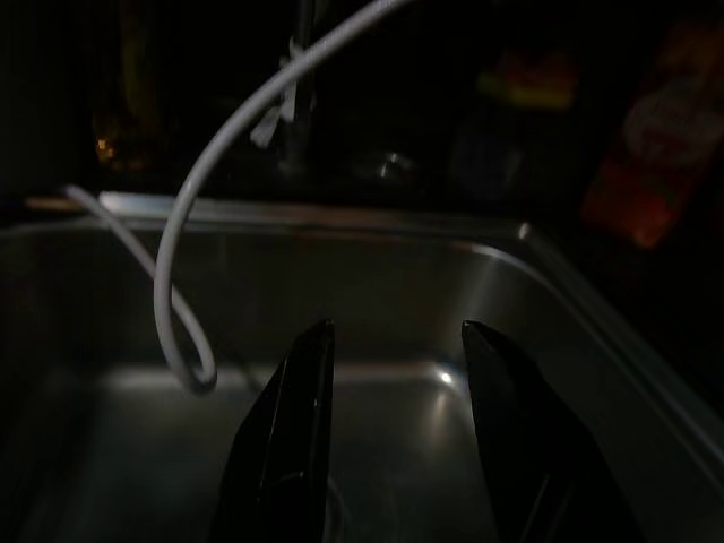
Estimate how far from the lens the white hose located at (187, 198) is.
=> Depth: 31.1 centimeters.
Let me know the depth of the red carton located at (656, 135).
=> Its depth is about 44.0 centimeters.
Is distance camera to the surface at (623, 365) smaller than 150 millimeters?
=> no
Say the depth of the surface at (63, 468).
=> 41.3 centimeters from the camera.
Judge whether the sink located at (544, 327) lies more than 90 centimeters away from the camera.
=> no
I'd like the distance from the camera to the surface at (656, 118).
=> About 43.6 centimeters from the camera.
